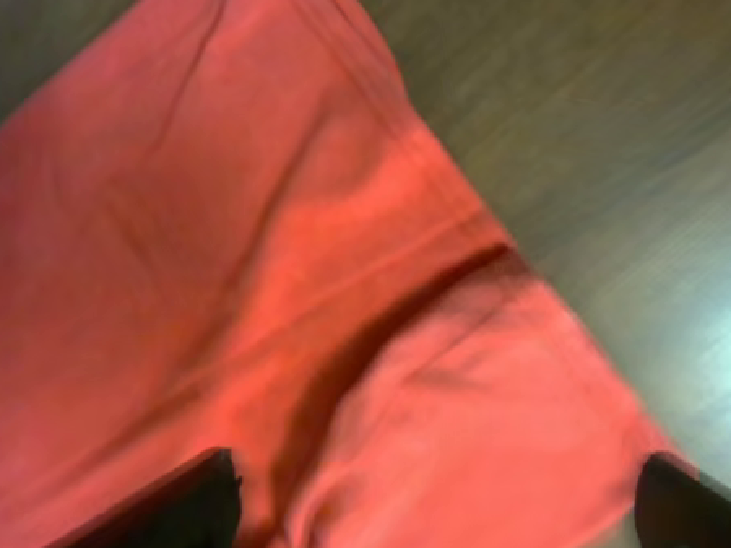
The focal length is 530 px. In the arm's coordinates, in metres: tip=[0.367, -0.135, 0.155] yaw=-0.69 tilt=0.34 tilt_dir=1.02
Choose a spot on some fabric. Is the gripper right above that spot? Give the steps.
Fabric: pixel (224, 275)
Spot straight below the gripper: (453, 325)
Gap right in the picture: about -0.113 m
Gap up in the picture: about 0.024 m
Picture right, in the arm's axes = (cos(yaw), sin(yaw)) = (cos(-0.69), sin(-0.69)) = (0.771, -0.637)
Picture up, in the arm's axes = (-sin(yaw), cos(yaw)) = (0.637, 0.771)
Move = gap right * picture right + gap up * picture up = -0.113 * (0.771, -0.637) + 0.024 * (0.637, 0.771) = (-0.072, 0.090) m
Goal = tip + move = (0.367, -0.135) + (-0.072, 0.090) = (0.295, -0.045) m
Length of the move = sqrt((-0.072)^2 + 0.090^2) = 0.115 m
Lined up (within 0.02 m)? 0.115 >= 0.02, so no
